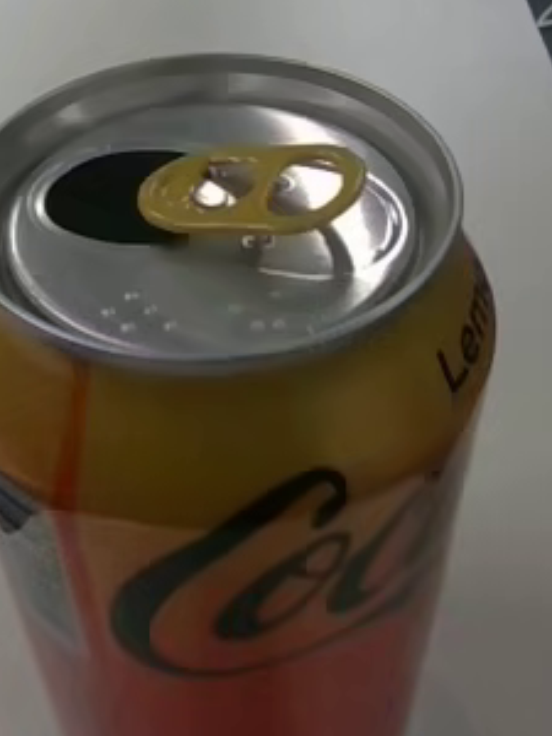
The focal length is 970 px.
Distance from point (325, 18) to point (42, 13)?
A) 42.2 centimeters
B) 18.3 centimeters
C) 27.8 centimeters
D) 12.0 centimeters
D
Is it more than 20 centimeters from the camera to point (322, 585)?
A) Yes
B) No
B
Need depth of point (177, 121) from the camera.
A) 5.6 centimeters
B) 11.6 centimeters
B
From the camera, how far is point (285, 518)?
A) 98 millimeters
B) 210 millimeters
A
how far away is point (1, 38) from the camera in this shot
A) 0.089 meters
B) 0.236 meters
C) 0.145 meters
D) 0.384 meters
D
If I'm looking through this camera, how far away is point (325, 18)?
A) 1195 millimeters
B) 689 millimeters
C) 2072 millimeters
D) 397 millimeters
D
